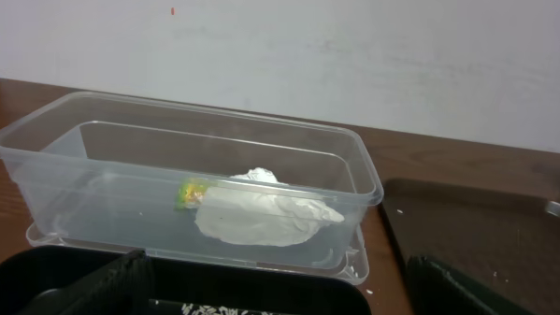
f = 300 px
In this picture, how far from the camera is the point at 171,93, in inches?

23.7 inches.

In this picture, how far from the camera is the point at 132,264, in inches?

3.3 inches.

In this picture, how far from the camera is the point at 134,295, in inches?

3.3 inches.

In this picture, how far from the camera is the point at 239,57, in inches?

22.3 inches.

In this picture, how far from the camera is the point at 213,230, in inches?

10.8 inches.

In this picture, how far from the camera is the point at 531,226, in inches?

15.9 inches.

